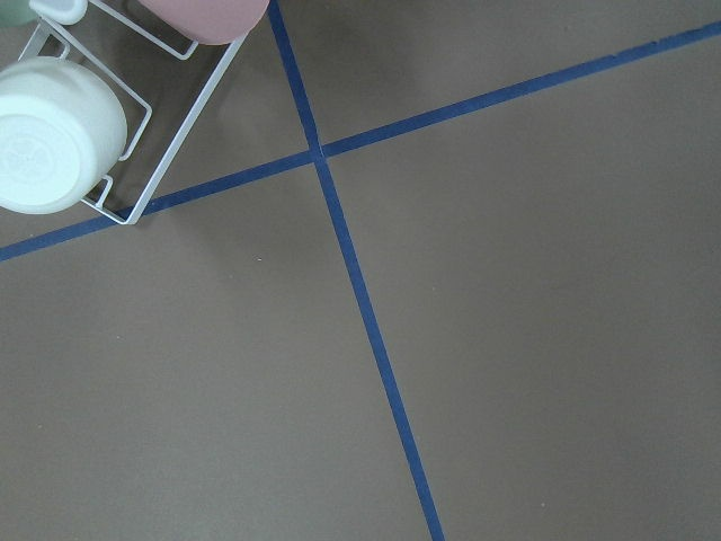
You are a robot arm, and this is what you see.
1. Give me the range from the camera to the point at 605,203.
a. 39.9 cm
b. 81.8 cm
a
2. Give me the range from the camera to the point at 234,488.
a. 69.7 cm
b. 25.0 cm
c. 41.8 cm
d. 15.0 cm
c
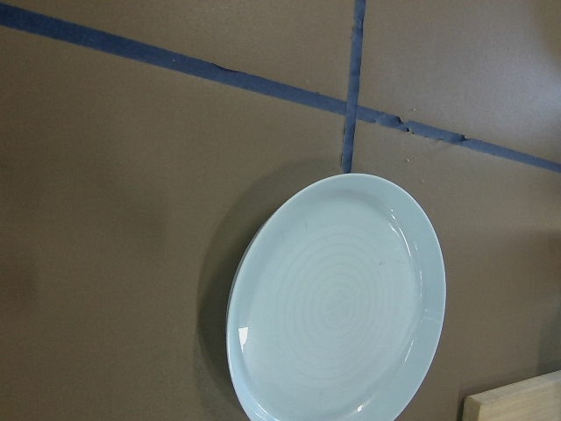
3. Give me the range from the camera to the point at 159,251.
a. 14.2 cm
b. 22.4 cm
b
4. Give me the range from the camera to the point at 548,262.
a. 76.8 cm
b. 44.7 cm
b
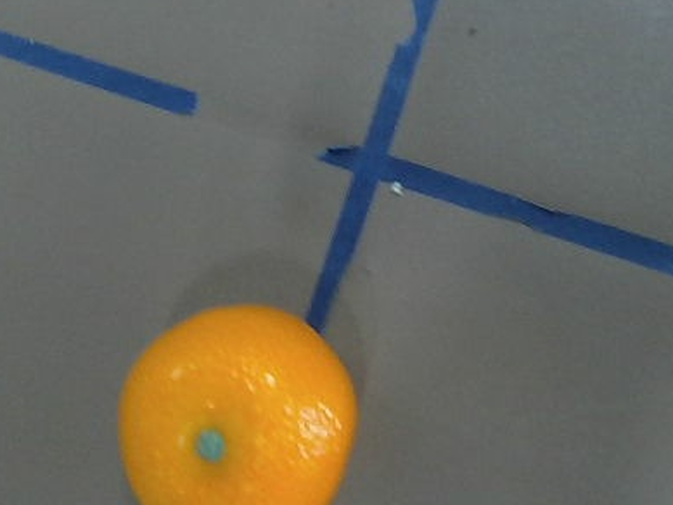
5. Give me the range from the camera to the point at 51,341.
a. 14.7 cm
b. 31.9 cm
b
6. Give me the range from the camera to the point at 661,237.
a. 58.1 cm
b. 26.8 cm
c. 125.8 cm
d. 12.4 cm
b
